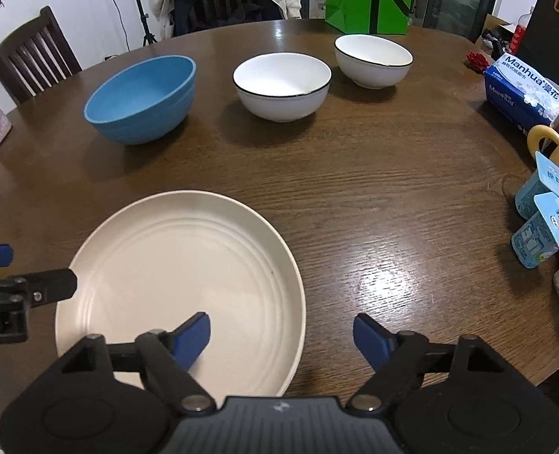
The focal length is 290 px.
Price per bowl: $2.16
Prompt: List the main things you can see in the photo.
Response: There are bowls, a large plate, a blue and white package, small blue containers, chairs and a dark gripper around a wooden table.

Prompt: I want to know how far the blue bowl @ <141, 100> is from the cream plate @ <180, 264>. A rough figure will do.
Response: 27cm.

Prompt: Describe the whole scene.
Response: A brown table holds a large oval plate and three bowls, with a package and small blue containers along the right side. A black gripper reaches in from the bottom, and chairs stand beyond the table.

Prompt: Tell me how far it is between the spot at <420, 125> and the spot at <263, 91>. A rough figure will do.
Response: 21cm.

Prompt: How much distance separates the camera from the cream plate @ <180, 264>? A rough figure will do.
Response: 23cm.

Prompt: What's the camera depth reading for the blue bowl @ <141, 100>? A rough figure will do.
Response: 35cm.

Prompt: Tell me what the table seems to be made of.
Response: Dark brown wood

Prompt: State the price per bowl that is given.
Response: The price per bowl is $2.16.

